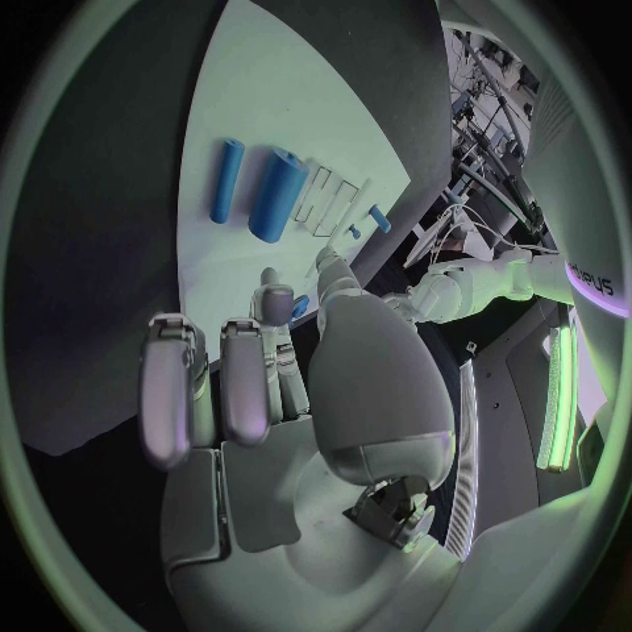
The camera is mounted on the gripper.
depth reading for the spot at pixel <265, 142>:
109 mm
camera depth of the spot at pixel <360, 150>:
172 mm
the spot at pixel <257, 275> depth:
233 mm
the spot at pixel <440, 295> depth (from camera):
332 mm
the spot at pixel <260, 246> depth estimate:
195 mm
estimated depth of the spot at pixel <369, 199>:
259 mm
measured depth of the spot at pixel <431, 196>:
490 mm
